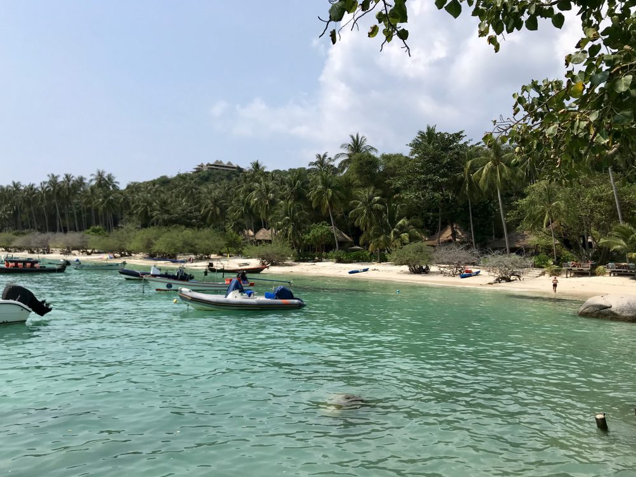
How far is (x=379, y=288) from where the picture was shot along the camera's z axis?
1407 inches

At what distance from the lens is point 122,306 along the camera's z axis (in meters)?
25.7

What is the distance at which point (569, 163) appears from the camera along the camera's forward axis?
5.99 m

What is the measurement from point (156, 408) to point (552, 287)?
31.1 meters

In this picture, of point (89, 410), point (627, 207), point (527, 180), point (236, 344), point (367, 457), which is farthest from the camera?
point (527, 180)

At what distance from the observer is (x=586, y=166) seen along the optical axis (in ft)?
20.3

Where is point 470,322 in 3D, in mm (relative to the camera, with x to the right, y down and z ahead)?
(7162, 3918, 20691)

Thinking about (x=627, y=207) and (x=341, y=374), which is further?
(x=627, y=207)

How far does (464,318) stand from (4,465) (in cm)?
1907

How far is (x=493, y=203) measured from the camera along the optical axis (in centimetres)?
5518

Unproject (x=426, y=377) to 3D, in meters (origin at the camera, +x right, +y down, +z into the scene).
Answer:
(2.96, 3.78, 12.03)

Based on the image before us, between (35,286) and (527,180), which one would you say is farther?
(527,180)

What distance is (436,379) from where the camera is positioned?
11871mm

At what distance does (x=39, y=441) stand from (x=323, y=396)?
567 cm

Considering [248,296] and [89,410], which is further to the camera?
[248,296]

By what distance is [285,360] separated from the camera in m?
13.7

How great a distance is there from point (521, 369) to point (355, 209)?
139 feet

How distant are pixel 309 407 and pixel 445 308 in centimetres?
1714

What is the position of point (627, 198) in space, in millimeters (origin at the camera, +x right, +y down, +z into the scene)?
(24679, -3181, 35296)

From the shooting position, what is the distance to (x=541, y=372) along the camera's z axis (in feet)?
41.1

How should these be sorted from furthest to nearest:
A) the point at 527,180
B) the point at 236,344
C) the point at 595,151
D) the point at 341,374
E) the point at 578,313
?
the point at 527,180, the point at 578,313, the point at 236,344, the point at 341,374, the point at 595,151

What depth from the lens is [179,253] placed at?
68.9 meters

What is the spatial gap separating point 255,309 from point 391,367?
1132cm
